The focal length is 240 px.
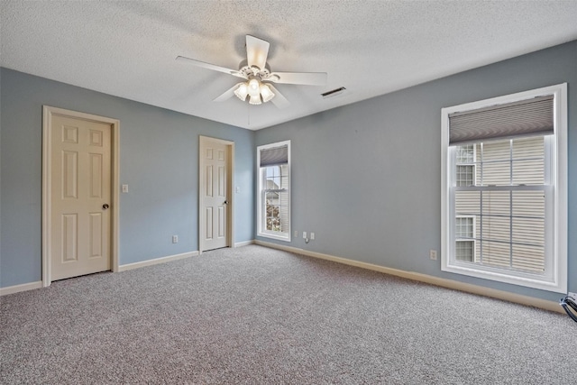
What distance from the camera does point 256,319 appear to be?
7.08 ft

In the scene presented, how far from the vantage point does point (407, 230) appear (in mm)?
3217

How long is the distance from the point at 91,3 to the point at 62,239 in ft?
9.22

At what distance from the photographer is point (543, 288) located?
2344mm

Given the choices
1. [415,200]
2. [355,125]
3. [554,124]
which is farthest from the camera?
[355,125]

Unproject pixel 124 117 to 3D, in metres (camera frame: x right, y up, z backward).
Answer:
(-2.40, 1.10, -3.57)

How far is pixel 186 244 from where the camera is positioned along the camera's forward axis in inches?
167

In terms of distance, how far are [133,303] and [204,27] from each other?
106 inches

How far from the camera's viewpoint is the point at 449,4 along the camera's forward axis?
181cm

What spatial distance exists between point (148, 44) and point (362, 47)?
2.02 meters

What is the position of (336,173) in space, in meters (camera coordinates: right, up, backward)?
(0.79, 0.31, -4.00)

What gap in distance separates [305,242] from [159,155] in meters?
2.88

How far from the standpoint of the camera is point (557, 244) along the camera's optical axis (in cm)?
229

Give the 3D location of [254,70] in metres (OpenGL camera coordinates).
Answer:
(-0.30, 1.09, -2.19)

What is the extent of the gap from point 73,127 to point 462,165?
4.97 m

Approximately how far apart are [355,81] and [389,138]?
36.5 inches

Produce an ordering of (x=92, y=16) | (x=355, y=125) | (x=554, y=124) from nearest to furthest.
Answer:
(x=92, y=16) → (x=554, y=124) → (x=355, y=125)

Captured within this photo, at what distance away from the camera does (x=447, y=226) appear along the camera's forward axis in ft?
9.52

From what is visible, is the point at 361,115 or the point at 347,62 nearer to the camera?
the point at 347,62

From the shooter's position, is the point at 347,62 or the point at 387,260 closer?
the point at 347,62

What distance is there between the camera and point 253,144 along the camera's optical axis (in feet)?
17.6

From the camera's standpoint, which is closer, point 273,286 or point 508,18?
point 508,18

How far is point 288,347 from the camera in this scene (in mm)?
1769
